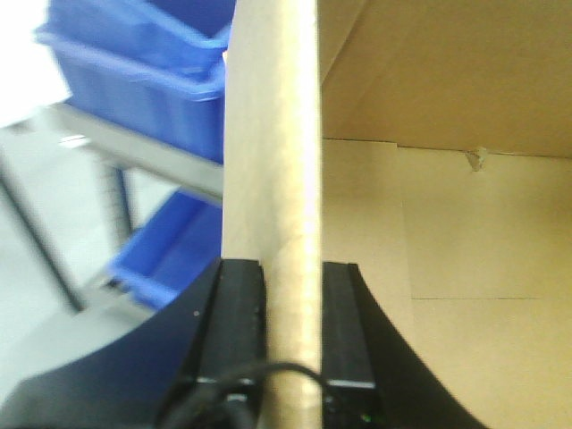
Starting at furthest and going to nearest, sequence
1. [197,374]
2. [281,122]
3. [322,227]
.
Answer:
[322,227]
[281,122]
[197,374]

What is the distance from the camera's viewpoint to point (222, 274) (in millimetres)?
106

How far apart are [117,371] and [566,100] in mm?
344

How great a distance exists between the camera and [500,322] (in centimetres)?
33.6

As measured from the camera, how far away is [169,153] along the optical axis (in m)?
0.70

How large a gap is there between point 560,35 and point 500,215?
172 millimetres

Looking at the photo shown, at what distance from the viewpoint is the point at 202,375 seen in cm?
7.4

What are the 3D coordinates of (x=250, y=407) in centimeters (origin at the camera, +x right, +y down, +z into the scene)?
(-0.4, 3.6, 7.4)

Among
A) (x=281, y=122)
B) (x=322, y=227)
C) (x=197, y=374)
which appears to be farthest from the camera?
(x=322, y=227)

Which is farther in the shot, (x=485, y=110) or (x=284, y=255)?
(x=485, y=110)

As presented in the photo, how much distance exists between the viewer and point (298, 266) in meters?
0.09

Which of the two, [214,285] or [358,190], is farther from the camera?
[358,190]

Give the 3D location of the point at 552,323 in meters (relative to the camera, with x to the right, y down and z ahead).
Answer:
(0.210, 0.099, 0.334)

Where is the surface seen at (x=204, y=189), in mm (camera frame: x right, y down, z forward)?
(-119, -5, 740)

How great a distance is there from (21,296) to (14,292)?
2.3 cm

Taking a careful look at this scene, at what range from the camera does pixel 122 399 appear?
5.7cm

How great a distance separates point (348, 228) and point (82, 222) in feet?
4.01

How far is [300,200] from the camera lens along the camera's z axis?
0.295ft

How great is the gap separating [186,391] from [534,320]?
1.146 feet

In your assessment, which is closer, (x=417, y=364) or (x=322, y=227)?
(x=417, y=364)

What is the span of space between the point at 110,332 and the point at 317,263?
1.15 m

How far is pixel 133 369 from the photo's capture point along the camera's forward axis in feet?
0.21

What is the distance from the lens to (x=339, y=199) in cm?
35.6
